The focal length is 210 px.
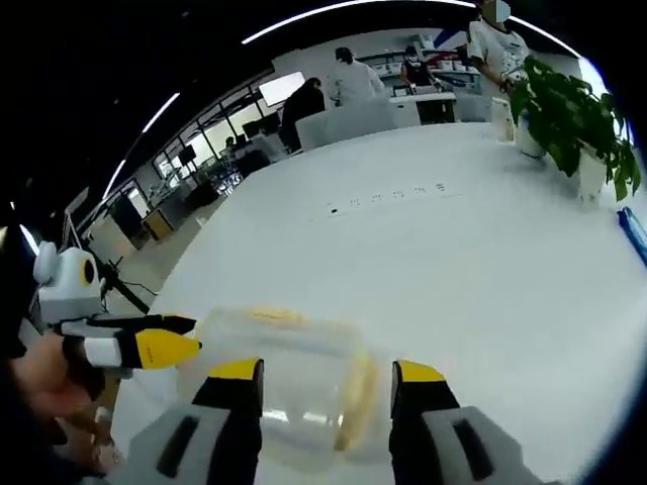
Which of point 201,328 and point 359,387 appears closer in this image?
point 359,387

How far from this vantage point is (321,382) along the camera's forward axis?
0.184 m

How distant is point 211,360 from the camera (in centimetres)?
24.4

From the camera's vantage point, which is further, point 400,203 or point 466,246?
point 400,203

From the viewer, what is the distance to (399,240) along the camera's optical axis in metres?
0.285

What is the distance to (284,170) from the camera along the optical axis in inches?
30.40

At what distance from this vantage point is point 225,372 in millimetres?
79

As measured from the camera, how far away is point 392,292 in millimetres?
231

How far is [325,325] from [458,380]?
15.4 centimetres

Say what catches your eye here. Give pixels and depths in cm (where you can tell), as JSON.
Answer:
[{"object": "container", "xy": [292, 369], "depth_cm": 20.5}, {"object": "plant", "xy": [571, 112]}]

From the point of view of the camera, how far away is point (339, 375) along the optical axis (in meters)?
0.185

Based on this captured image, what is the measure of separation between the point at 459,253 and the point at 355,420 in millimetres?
225

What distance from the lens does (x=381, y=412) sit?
0.472 feet

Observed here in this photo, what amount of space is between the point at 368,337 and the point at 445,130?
0.793 metres

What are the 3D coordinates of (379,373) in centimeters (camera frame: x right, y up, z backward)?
(5.1, -10.7, -17.2)

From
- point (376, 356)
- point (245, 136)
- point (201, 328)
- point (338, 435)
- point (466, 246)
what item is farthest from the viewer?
point (245, 136)

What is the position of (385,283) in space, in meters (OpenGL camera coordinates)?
(0.072, -0.030, -0.244)

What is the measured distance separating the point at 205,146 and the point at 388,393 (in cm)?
588.8
